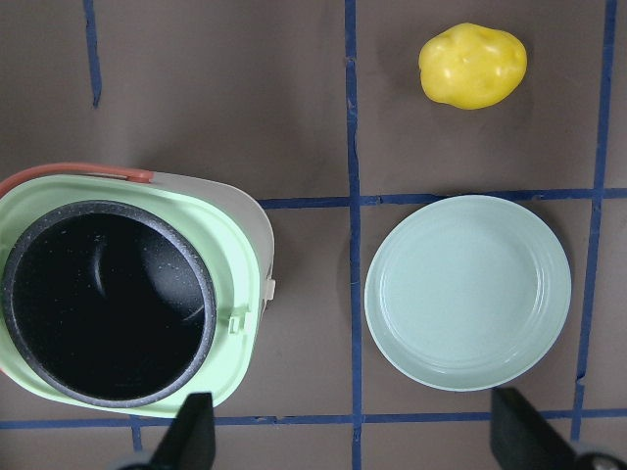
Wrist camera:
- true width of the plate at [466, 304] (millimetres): 203
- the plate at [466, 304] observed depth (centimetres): 46
